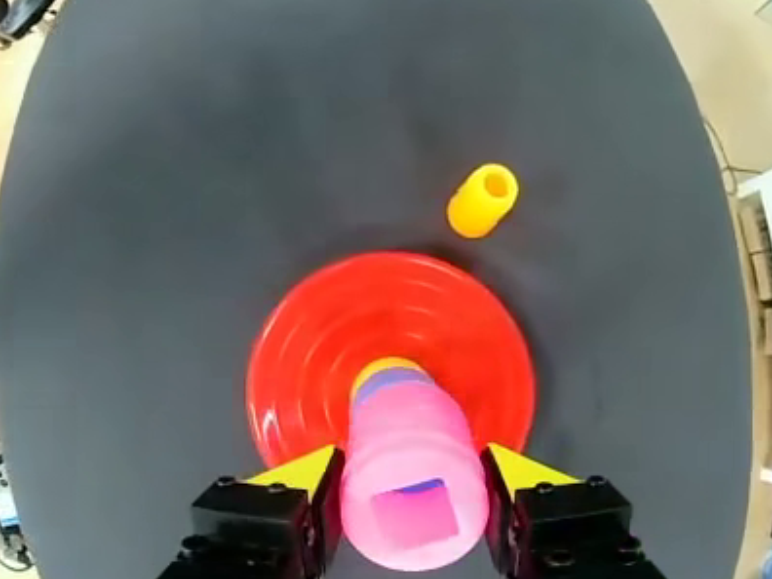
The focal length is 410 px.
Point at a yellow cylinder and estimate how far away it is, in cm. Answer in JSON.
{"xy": [486, 193], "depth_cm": 21.2}
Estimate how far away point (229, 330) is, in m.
0.24
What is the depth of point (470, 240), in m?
0.26
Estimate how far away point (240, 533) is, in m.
0.07
